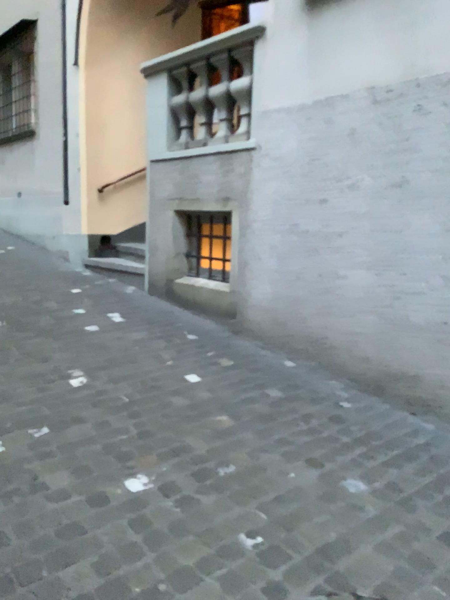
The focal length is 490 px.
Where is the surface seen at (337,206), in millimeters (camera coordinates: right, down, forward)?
(788, -606, 3400)

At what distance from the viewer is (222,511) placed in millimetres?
2035

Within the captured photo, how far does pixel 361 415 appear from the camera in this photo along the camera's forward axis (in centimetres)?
301

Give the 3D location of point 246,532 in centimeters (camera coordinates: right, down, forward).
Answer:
(9, 94, 193)

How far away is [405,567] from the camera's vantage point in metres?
1.83

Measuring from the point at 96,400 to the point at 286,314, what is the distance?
5.31 ft

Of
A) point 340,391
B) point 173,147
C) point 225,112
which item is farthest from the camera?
point 173,147

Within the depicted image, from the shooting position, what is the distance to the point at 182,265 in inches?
194

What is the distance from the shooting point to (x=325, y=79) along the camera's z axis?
11.1ft

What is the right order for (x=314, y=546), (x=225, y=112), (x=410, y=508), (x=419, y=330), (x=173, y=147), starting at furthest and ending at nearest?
1. (x=173, y=147)
2. (x=225, y=112)
3. (x=419, y=330)
4. (x=410, y=508)
5. (x=314, y=546)

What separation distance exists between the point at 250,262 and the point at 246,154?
88 cm

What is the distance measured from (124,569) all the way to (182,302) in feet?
10.5

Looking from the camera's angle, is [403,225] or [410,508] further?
[403,225]

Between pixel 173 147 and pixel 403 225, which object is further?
pixel 173 147

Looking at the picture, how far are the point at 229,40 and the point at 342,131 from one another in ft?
4.75

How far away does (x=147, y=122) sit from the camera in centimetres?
497

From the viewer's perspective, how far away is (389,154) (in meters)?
3.08

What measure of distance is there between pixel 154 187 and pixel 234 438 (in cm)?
309

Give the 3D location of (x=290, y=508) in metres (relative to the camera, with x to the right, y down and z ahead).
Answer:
(0.28, 0.92, 2.09)

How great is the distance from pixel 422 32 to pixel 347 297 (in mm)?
1674

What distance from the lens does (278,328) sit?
3863mm

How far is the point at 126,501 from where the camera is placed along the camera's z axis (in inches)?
80.2

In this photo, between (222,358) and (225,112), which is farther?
(225,112)
